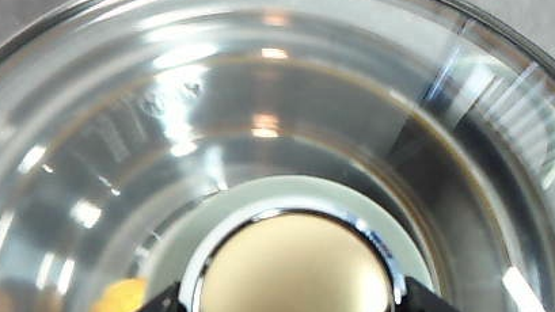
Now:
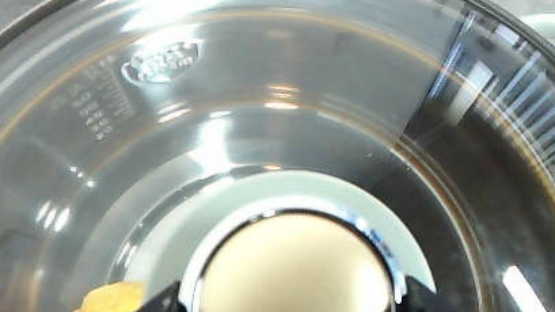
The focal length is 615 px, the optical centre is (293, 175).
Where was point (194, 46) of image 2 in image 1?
[198, 78]
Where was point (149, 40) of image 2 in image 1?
[163, 73]
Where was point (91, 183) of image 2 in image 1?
[115, 188]
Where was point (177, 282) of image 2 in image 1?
moved
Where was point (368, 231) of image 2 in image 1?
moved
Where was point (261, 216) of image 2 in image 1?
moved
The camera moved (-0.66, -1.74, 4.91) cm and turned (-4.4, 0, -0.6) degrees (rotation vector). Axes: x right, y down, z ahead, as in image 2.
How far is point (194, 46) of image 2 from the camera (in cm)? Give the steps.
In image 1: (198, 78)
Lens distortion: small
Corrected for the turn = (198, 78) rotated by (4.4, 0, 0.6) degrees = (198, 28)
Shift in y = 28 - 46 = -18 px
Pixels from centre = 28 - 175 = -147 px
Depth = (focal length * move down - pixels from centre * move ahead) / shift = (615 * (-1.74) - (-147) * 4.91) / (-18) = (-1070.1 - (-721.77)) / (-18) = -348.33 / (-18) = 19.4 cm
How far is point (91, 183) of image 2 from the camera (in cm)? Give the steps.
In image 1: (115, 188)
Lens distortion: small
Corrected for the turn = (115, 188) rotated by (4.4, 0, 0.6) degrees = (115, 139)
Shift in y = 139 - 183 = -44 px
Pixels from centre = 139 - 175 = -36 px
Depth = (focal length * move down - pixels from centre * move ahead) / shift = (615 * (-1.74) - (-36) * 4.91) / (-44) = (-1070.1 - (-176.76)) / (-44) = -893.34 / (-44) = 20.3 cm
